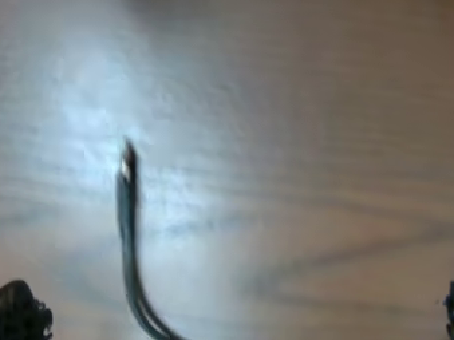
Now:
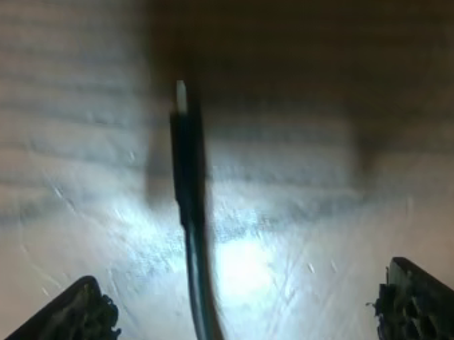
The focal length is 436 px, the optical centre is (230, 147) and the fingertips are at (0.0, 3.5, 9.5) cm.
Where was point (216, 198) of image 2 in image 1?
[145, 215]
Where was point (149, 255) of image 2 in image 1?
[101, 242]
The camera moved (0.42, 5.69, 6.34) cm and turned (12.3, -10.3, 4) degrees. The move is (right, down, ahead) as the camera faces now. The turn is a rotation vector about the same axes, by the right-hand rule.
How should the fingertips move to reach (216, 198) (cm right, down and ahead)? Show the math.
In image 1: (145, 215)
Lens distortion: small
Corrected for the turn = (145, 215) rotated by (-12.3, 10.3, -4) degrees = (231, 317)
Disparity in y = 317 - 198 = 119 px
Pixels from centre = 317 - 147 = 170 px
Depth = (focal length * move down - pixels from centre * move ahead) / disparity = (436 * 5.69 - 170 * 6.34) / 119 = (2480.84 - 1077.8) / 119 = 1403.04 / 119 = 11.8 cm
Right of the camera = (x - centre x) * depth / focal length = (216 - 230) * 11.8 / 436 = -0.4 cm
Down from the camera = (y - centre y) * depth / focal length = (198 - 147) * 11.8 / 436 = 1.4 cm
Offset = (right, down, depth) - fingertips = (-0.4, 1.4, 11.8) - (0.0, 3.5, 9.5) = (-0.4, -2.1, 2.3) cm
Would the fingertips close on that exact spot? no
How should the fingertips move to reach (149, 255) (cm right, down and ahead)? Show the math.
In image 1: (101, 242)
Lens distortion: small
Corrected for the turn = (101, 242) rotated by (-12.3, 10.3, -4) degrees = (187, 348)
Disparity in y = 348 - 255 = 93 px
Pixels from centre = 348 - 147 = 201 px
Depth = (focal length * move down - pixels from centre * move ahead) / disparity = (436 * 5.69 - 201 * 6.34) / 93 = (2480.84 - 1274.34) / 93 = 1206.5 / 93 = 13.0 cm
Right of the camera = (x - centre x) * depth / focal length = (149 - 230) * 13.0 / 436 = -2.4 cm
Down from the camera = (y - centre y) * depth / focal length = (255 - 147) * 13.0 / 436 = 3.2 cm
Offset = (right, down, depth) - fingertips = (-2.4, 3.2, 13.0) - (0.0, 3.5, 9.5) = (-2.4, -0.3, 3.5) cm
Would the fingertips close on that exact spot? no
